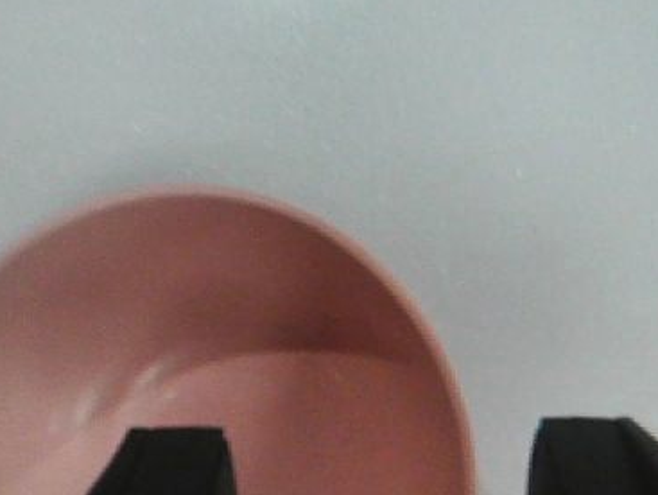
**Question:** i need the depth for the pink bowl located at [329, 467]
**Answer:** 23.6 cm

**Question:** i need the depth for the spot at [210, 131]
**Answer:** 27.1 cm

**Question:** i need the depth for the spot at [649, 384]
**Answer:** 24.5 cm

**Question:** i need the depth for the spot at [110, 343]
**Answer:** 24.5 cm

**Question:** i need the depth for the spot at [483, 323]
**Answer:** 25.3 cm

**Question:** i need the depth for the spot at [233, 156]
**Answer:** 26.9 cm

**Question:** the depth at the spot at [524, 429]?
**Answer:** 24.7 cm

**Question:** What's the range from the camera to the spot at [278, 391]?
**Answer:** 24.4 cm

